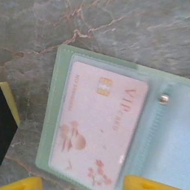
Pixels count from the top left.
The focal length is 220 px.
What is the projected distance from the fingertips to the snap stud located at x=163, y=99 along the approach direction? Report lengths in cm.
5.4 cm
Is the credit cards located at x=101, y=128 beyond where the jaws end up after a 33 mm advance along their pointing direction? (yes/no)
yes
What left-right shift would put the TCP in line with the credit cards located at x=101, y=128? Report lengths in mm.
right 14 mm
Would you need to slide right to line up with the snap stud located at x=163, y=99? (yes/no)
yes
